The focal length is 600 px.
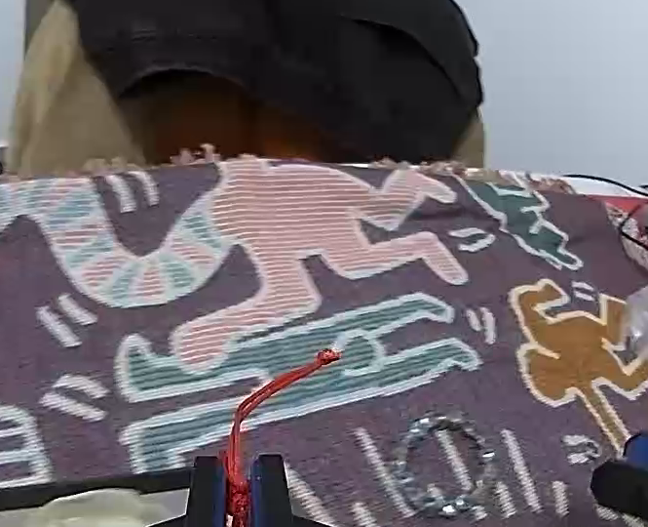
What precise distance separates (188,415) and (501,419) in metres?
0.181

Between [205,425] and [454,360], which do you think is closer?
[205,425]

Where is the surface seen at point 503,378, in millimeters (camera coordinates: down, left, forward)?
(70, -115, 364)

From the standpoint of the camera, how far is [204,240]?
14.87 inches

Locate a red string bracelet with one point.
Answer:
(237,497)

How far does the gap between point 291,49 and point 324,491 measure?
46.3 centimetres

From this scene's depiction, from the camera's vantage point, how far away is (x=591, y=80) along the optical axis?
1.032 meters

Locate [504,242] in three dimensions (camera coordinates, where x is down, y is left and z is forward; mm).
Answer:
(-19, -151, 486)

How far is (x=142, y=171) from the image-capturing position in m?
0.377

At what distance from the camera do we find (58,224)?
343 mm

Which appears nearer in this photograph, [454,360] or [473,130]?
[454,360]

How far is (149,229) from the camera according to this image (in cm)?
36.7

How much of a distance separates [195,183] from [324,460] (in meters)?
0.202

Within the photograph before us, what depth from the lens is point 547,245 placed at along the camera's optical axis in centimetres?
51.3

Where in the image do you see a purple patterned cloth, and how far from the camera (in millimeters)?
[54, 343], 286 millimeters

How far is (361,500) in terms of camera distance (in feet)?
0.884

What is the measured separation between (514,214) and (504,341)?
0.544ft

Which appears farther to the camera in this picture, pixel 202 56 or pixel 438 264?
pixel 202 56

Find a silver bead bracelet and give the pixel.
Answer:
(443, 467)

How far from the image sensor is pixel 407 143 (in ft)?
2.031
